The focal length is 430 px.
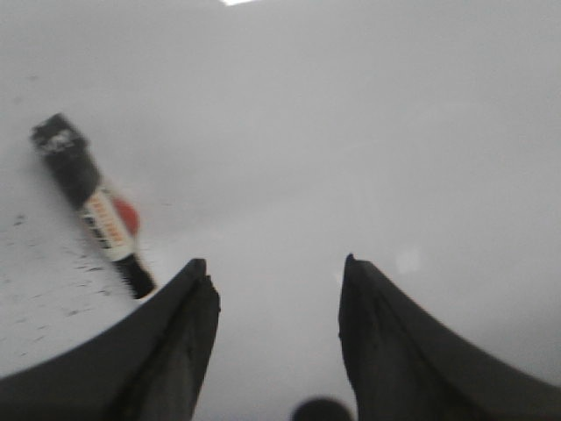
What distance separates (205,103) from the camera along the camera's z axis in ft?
0.771

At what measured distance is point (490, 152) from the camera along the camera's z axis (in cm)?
28.4

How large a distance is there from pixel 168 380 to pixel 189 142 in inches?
6.99

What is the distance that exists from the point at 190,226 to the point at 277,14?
0.131m

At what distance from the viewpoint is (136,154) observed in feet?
0.784

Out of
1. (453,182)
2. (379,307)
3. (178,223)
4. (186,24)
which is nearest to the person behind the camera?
(379,307)

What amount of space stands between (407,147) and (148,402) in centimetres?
23.3

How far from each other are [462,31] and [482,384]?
22.9 centimetres

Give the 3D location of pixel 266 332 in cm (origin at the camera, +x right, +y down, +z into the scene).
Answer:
(-1.0, 9.9, 30.1)

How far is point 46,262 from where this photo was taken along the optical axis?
25.3 cm

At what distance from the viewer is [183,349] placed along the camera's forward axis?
0.090 meters

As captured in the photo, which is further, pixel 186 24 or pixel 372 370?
pixel 186 24

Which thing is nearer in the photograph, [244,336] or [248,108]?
[248,108]

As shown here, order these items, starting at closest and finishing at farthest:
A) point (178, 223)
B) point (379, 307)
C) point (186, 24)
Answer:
point (379, 307) < point (186, 24) < point (178, 223)

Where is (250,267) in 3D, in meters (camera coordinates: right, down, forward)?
(-0.020, 0.050, 0.281)

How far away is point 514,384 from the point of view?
65mm

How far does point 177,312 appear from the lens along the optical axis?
8.9 cm

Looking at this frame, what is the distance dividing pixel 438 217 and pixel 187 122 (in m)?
0.179

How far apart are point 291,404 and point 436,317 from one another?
12.9cm

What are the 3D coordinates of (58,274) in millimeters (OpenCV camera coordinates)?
(-132, 49, 257)

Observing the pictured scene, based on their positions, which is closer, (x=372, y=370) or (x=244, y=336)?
(x=372, y=370)

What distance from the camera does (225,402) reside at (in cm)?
31.5

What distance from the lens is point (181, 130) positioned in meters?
0.238
